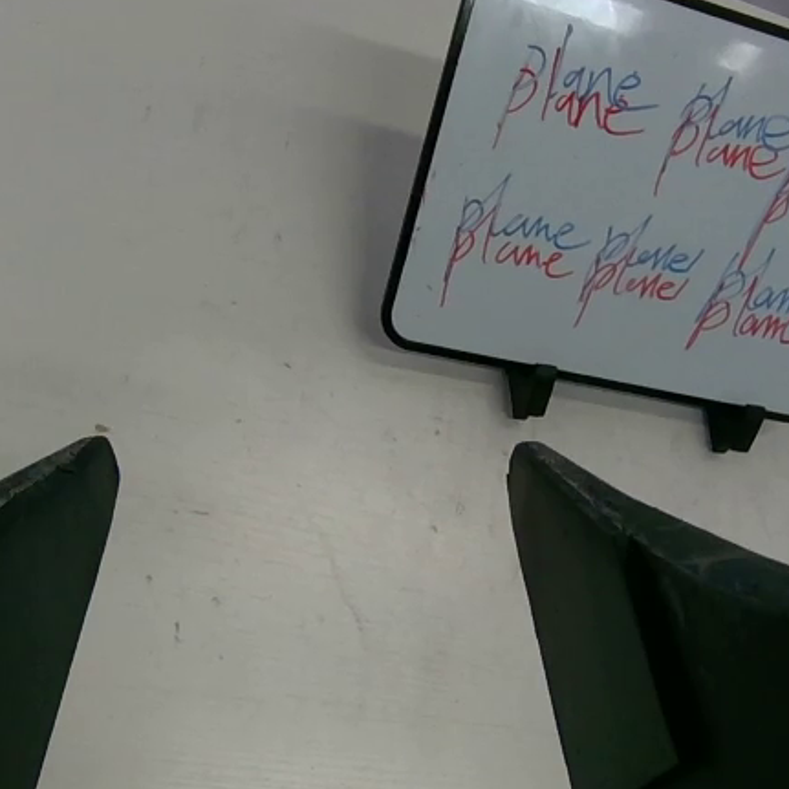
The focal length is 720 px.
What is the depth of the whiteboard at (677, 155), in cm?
38.2
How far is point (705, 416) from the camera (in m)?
0.47
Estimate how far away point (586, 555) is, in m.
0.10
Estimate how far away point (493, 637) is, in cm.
38.8
